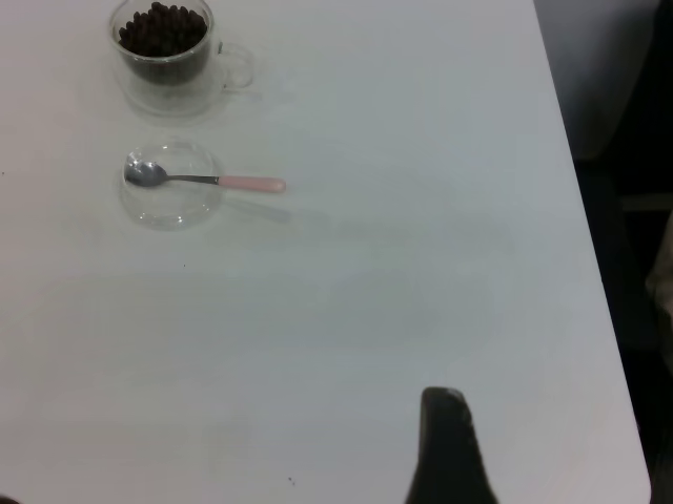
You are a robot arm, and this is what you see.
Question: Kindly provide the distance between the spot at pixel (513, 80) and the spot at pixel (253, 338). I need it in meters. Round it.
Answer: 0.36

Question: Depth check: is the spot at pixel (289, 417) in front of the spot at pixel (513, 80) from the camera's point of view? Reply YES or NO.
Answer: YES.

Question: The spot at pixel (191, 221): more than 1.3 meters from the lens or not? Reply YES or NO.
Answer: NO.

Question: What's the camera depth reading for the spot at pixel (183, 53)? I need it in meters. Round it.
Answer: 0.52

